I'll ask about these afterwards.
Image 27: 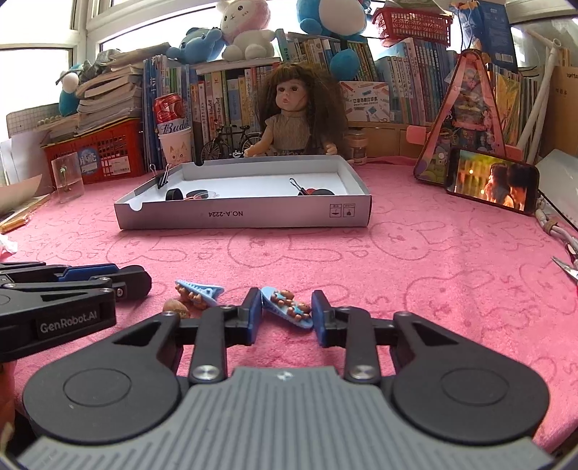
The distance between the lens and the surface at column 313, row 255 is 24 cm.
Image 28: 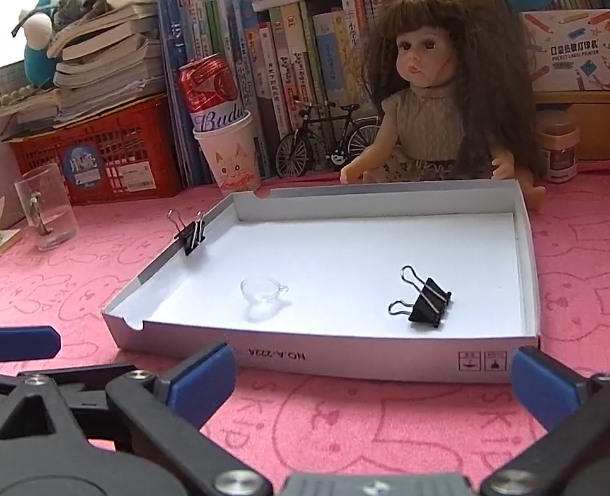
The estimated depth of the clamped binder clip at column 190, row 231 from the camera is 44 cm.
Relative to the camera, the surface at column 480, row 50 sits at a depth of 39 cm.
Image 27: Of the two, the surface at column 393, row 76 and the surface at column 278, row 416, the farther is the surface at column 393, row 76.
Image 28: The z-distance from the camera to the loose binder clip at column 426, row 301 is 31 cm.
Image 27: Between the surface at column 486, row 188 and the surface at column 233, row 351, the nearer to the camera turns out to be the surface at column 233, row 351.
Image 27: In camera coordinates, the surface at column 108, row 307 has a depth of 11 cm.
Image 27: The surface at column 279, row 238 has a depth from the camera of 27 cm.
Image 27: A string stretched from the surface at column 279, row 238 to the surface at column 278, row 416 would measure 23 cm.
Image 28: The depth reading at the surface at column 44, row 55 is 69 cm.
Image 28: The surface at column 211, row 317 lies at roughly 36 cm from the camera.
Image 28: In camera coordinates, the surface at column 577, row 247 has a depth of 34 cm.
